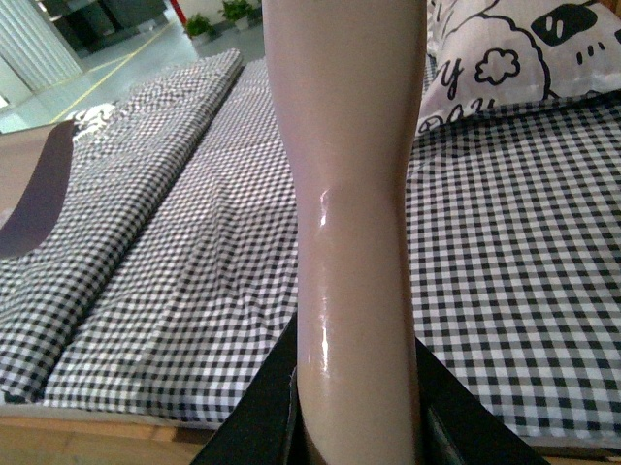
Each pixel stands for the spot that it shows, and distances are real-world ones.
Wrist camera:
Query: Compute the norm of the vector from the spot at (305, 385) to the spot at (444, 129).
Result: The distance is about 33.0 inches.
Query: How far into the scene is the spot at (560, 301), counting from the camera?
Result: 18.8 inches or so.
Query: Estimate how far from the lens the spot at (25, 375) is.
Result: Estimated at 26.0 inches.
